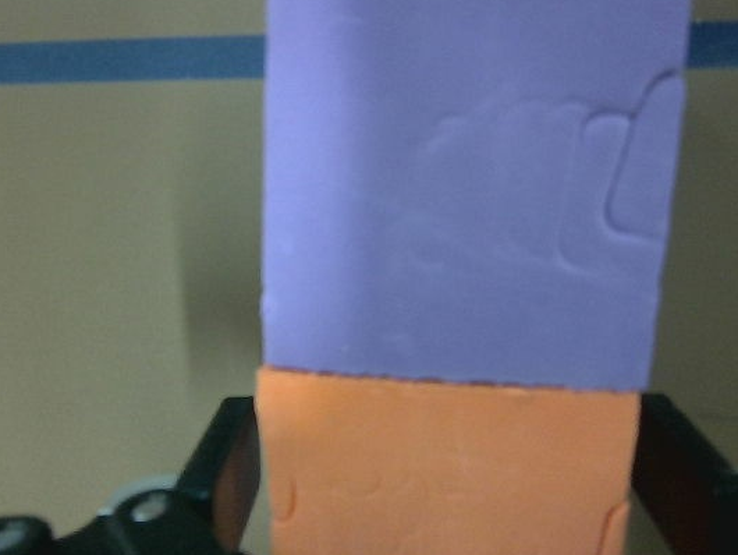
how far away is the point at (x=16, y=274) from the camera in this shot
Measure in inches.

6.7

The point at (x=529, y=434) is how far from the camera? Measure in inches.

3.7

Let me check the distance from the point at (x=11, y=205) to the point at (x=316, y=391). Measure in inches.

4.4

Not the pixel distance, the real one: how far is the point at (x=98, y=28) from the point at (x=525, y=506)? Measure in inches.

5.5

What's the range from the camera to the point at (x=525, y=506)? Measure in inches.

3.8

